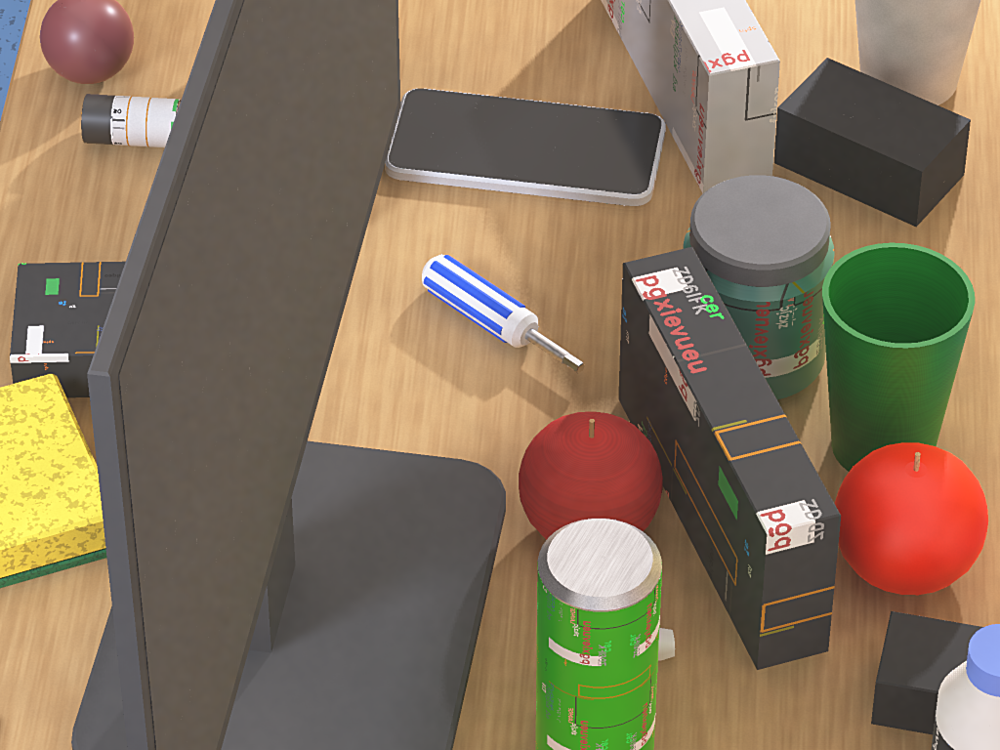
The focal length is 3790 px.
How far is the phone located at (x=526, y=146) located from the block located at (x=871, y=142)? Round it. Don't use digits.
Eighteen centimetres.
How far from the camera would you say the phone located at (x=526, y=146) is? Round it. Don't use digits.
One hundred ninety-nine centimetres.
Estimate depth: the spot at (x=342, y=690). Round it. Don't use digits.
One hundred seventy-two centimetres.
